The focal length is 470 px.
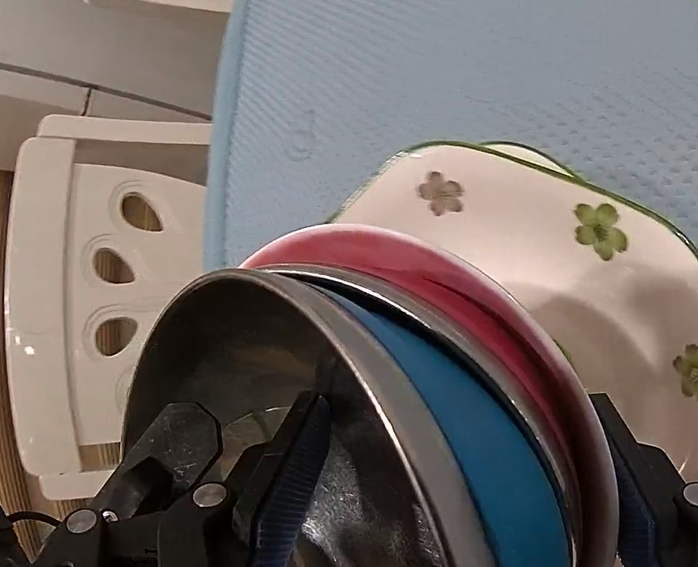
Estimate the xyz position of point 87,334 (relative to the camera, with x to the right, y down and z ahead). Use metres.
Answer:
(-0.230, 0.043, 0.359)

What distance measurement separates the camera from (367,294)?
0.09 meters

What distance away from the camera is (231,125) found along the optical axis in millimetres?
326

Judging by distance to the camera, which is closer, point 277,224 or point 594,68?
point 594,68

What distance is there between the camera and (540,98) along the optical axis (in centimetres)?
16.8

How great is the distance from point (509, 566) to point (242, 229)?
0.897ft

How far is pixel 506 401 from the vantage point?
78 millimetres

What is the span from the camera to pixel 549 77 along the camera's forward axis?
165 mm

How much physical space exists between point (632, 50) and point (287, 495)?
7.37 inches

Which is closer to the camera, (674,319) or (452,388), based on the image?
(452,388)

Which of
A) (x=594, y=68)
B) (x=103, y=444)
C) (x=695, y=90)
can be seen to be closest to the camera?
(x=695, y=90)

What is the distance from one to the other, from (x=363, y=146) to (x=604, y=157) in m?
0.12

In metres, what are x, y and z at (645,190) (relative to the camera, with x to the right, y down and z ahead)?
(0.103, -0.034, 0.138)

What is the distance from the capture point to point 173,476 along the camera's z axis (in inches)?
4.00

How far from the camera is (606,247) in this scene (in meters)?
0.12

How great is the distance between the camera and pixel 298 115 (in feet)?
0.90

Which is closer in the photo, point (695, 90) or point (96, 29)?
point (695, 90)

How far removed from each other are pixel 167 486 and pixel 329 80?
231mm

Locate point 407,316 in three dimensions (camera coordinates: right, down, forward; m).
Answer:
(0.011, 0.006, 0.087)

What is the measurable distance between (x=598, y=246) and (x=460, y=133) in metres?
0.10

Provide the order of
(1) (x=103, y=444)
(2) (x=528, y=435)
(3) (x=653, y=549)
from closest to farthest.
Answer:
(3) (x=653, y=549) < (2) (x=528, y=435) < (1) (x=103, y=444)

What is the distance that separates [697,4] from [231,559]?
0.735ft

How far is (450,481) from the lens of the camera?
0.06m
